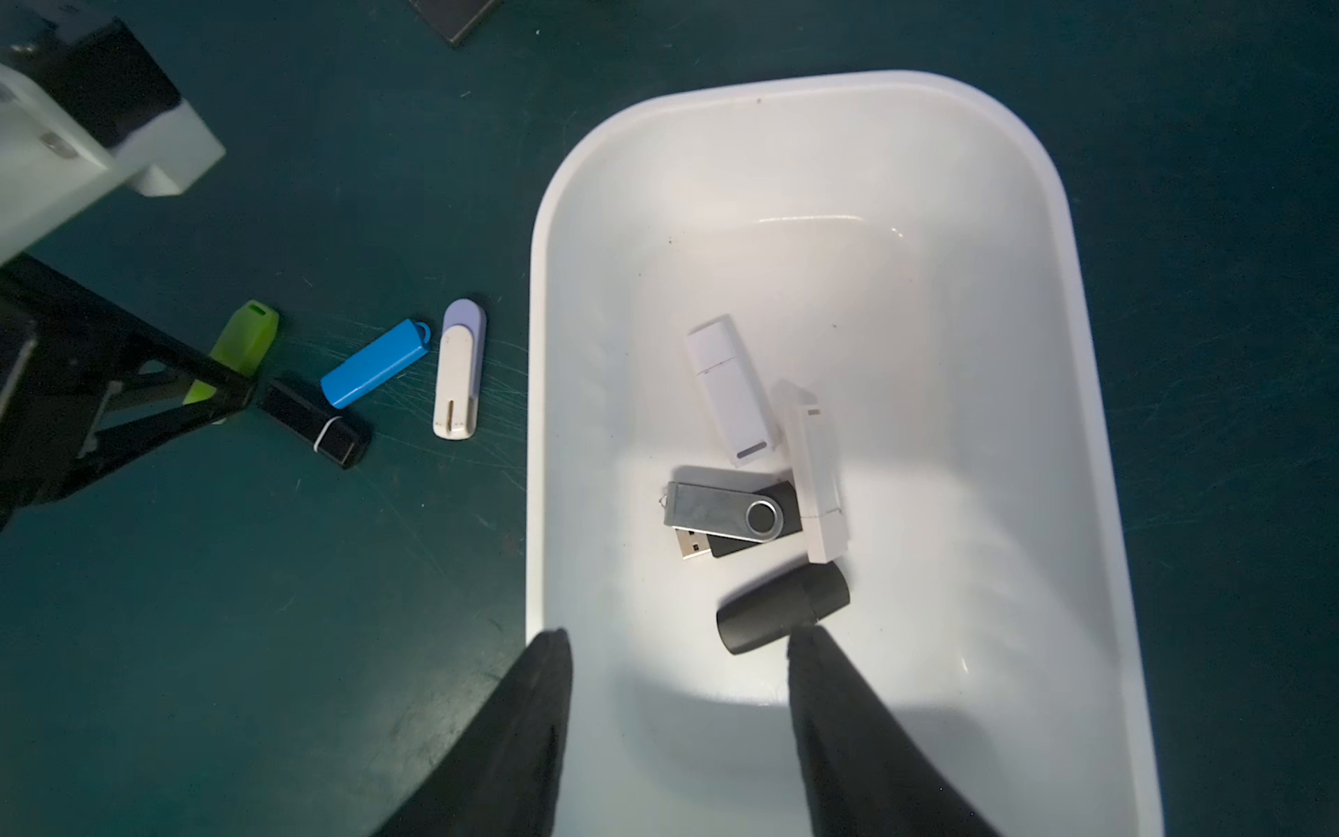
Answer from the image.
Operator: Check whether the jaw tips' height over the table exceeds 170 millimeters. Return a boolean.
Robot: False.
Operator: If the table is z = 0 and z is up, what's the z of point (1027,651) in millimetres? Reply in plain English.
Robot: Point (1027,651) is 32 millimeters above the table.
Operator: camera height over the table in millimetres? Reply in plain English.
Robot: The camera is 211 millimeters above the table.
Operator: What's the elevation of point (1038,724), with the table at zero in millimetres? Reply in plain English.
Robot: Relative to the table, the height of point (1038,724) is 34 millimeters.
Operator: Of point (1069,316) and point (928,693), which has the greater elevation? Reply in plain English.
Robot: The one that's higher is point (1069,316).
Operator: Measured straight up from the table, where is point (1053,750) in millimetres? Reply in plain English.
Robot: Point (1053,750) is 40 millimeters above the table.
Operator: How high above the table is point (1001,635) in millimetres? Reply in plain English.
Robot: Point (1001,635) is 20 millimeters above the table.
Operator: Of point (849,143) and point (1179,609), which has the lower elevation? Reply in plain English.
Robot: Of point (849,143) and point (1179,609), point (1179,609) is lower.
